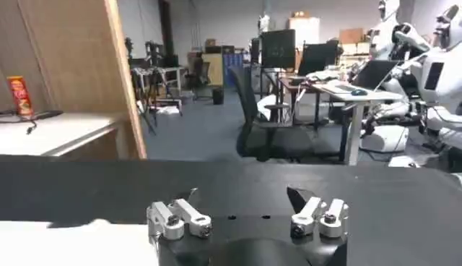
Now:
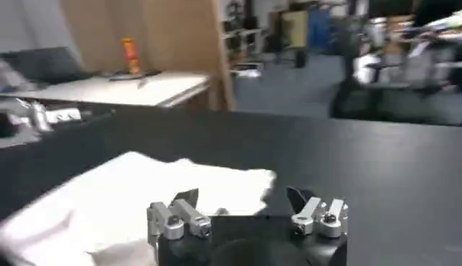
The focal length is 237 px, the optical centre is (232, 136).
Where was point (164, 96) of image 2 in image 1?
[58, 143]
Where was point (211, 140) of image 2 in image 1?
[101, 192]
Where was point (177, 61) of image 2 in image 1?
[80, 101]
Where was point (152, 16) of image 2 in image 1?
[48, 54]
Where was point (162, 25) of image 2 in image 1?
[61, 64]
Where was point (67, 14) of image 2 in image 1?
out of view
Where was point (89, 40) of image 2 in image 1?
out of view
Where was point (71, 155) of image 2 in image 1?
out of view
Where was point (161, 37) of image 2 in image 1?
[60, 77]
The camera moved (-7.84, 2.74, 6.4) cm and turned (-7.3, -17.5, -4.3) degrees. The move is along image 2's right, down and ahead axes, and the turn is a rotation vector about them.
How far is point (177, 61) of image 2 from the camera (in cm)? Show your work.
Match in image 1: (80, 101)
Lens distortion: small
With the camera's turn undone = (80, 101) rotated by (7.3, 17.5, 4.3) degrees = (169, 68)
Parallax in x = 169 - 177 = -8 px, too small to triangulate
Depth ≈ 147.6 cm
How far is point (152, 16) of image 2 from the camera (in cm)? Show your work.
Match in image 1: (48, 54)
Lens distortion: small
With the camera's turn undone = (48, 54) rotated by (7.3, 17.5, 4.3) degrees = (145, 25)
Parallax in y = 25 - 16 = 9 px, too small to triangulate
Depth ≈ 141.6 cm
